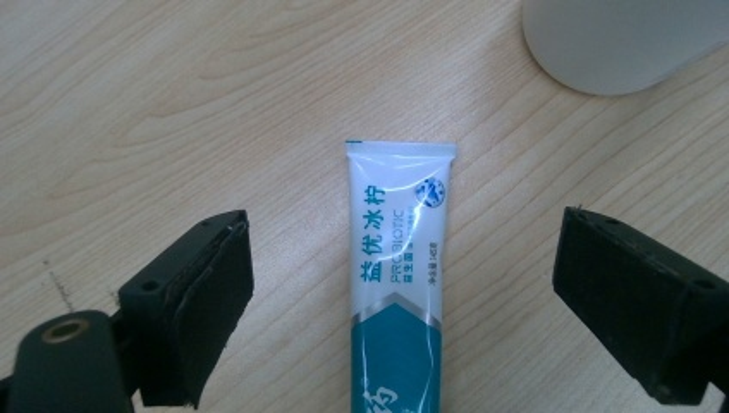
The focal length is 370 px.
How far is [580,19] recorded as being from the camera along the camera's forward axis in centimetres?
12.6

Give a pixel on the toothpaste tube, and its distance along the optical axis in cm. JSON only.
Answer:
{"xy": [399, 276], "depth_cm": 14.4}

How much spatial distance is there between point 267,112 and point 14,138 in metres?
0.129

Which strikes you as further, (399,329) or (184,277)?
(399,329)

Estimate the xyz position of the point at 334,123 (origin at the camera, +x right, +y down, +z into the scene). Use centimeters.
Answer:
(-1.4, -3.8, 17.1)

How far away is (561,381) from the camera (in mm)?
151

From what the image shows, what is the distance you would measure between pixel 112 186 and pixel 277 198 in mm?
81

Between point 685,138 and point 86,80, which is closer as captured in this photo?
point 685,138

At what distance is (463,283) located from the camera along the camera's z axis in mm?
159

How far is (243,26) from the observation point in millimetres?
180

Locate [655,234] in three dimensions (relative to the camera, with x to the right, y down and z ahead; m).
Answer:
(0.121, 0.012, 0.154)

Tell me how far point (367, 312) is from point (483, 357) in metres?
0.055

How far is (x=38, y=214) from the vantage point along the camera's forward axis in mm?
179

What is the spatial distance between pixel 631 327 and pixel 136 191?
0.193 metres

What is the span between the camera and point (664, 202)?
0.509 ft

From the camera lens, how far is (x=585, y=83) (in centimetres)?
15.4

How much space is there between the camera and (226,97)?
0.177 metres

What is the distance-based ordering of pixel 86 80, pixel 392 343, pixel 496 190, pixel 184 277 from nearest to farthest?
pixel 184 277, pixel 392 343, pixel 496 190, pixel 86 80
